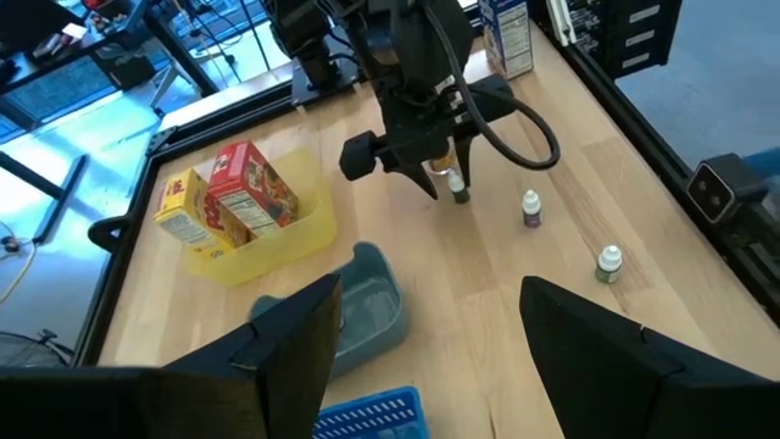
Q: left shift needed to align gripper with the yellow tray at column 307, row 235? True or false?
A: True
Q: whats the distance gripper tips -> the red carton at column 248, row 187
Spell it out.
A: Thirty-eight centimetres
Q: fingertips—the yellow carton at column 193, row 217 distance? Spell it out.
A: Forty-one centimetres
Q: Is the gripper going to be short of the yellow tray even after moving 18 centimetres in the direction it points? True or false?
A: True
